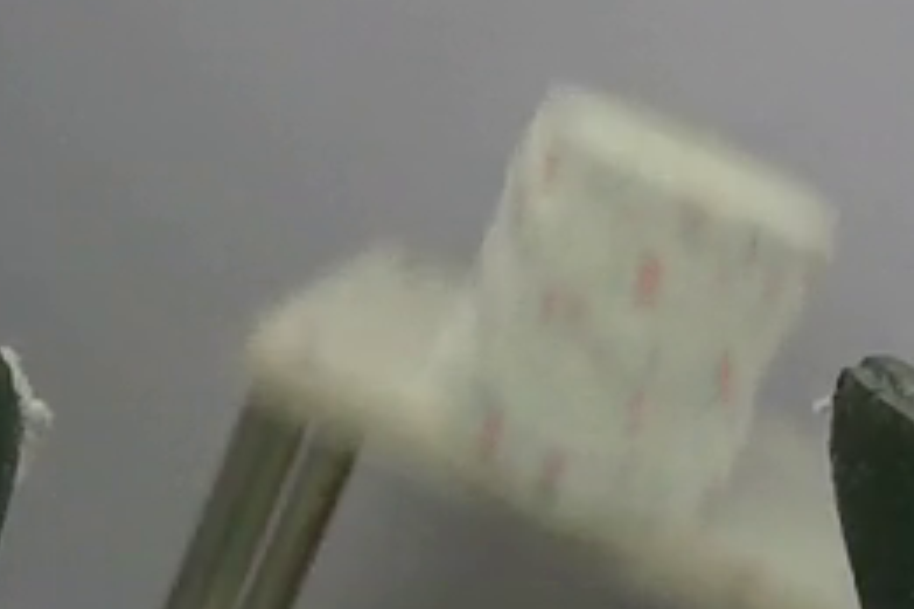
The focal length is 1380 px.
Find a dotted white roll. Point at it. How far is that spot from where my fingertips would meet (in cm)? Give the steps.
Where the fingertips would meet: at (446, 363), depth ≈ 14.9 cm
Dotted white roll: at (653, 260), depth ≈ 43.4 cm
Forward = object depth − fingertip depth = 43.4 − 14.9 = 28.5 cm
Right of the fingertips ≈ 5.9 cm
Down from the fingertips ≈ 0.0 cm
Straight-line distance = √(forward² + right² + down²) = √(28.5² + 5.9² + 0.0²) = 29.1 cm
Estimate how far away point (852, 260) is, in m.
0.737
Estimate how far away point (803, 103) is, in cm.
72.9
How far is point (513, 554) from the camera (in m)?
0.793
